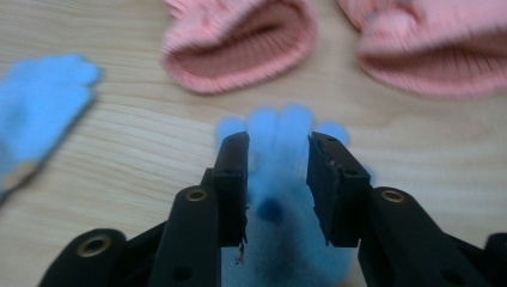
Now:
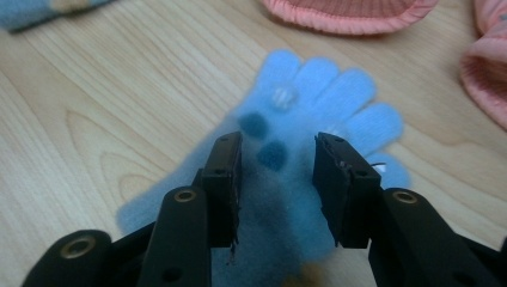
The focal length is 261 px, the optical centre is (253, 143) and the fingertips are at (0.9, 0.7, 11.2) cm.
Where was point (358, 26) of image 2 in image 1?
[270, 69]
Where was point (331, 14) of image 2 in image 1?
[245, 69]
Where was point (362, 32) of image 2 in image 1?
[276, 72]
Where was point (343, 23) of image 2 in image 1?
[258, 71]
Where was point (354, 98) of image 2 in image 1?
[301, 129]
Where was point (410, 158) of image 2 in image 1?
[365, 151]
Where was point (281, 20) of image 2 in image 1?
[209, 93]
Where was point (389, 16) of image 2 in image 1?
[287, 49]
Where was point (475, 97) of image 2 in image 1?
[380, 78]
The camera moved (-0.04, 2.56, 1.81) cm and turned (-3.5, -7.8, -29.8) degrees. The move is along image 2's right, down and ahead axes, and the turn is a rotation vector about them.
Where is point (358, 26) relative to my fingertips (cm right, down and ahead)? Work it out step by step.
In image 1: (270, 69)
Lens distortion: small
With the camera's turn undone = (270, 69) rotated by (3.5, 7.8, 29.8) degrees = (346, 78)
Parallax in y = 78 - 26 = 52 px
Pixels from centre = 78 - 143 = -65 px
Depth = (focal length * move down - pixels from centre * move ahead) / parallax = (261 * 2.56 - (-65) * 1.81) / 52 = (668.16 - (-117.65)) / 52 = 785.81 / 52 = 15.1 cm
Right of the camera = (x - centre x) * depth / focal length = (358 - 253) * 15.1 / 261 = 6.1 cm
Down from the camera = (y - centre y) * depth / focal length = (26 - 143) * 15.1 / 261 = -6.8 cm
From the fingertips = (right, down, depth) - fingertips = (6.1, -6.8, 15.1) - (0.9, 0.7, 11.2) = (5.2, -7.5, 3.9) cm
Would the fingertips close on that exact spot? no
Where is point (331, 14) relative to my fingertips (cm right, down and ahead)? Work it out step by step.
In image 1: (245, 69)
Lens distortion: small
With the camera's turn undone = (245, 69) rotated by (3.5, 7.8, 29.8) degrees = (323, 66)
Parallax in y = 66 - 14 = 52 px
Pixels from centre = 66 - 143 = -77 px
Depth = (focal length * move down - pixels from centre * move ahead) / parallax = (261 * 2.56 - (-77) * 1.81) / 52 = (668.16 - (-139.37)) / 52 = 807.53 / 52 = 15.5 cm
Right of the camera = (x - centre x) * depth / focal length = (331 - 253) * 15.5 / 261 = 4.6 cm
Down from the camera = (y - centre y) * depth / focal length = (14 - 143) * 15.5 / 261 = -7.7 cm
From the fingertips = (right, down, depth) - fingertips = (4.6, -7.7, 15.5) - (0.9, 0.7, 11.2) = (3.7, -8.4, 4.3) cm
Would the fingertips close on that exact spot? no
